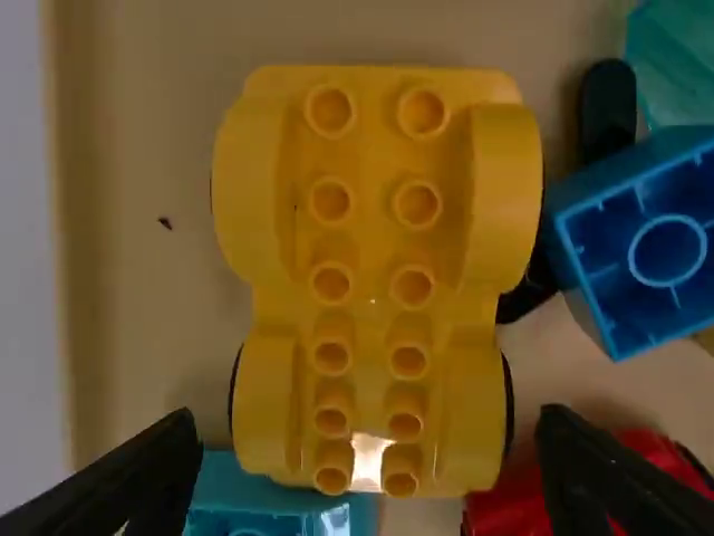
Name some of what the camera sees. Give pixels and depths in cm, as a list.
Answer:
- blue block (640, 240): 8.4 cm
- teal block (256, 501): 10.9 cm
- red block (524, 490): 11.2 cm

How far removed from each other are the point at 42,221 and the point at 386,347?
3.91 inches

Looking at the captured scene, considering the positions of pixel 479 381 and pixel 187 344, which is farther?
pixel 187 344

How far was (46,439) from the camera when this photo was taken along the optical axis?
5.52 inches

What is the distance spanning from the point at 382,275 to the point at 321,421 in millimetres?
37

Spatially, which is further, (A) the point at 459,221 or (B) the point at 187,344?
(B) the point at 187,344

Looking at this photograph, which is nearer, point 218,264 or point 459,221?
point 459,221

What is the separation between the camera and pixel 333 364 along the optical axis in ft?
0.31

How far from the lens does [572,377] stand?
116 millimetres

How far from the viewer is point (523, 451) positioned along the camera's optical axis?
0.12 metres

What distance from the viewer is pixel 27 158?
111 mm

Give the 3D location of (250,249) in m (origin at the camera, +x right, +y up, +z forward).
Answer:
(-0.021, 0.004, 0.081)

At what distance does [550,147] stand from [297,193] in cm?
5.9

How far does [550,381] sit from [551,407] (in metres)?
0.03

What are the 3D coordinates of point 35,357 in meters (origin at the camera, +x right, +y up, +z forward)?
(-0.101, -0.026, 0.131)

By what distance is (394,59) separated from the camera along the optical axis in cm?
9.6

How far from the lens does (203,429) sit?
0.13 meters

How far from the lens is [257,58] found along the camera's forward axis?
0.10 meters
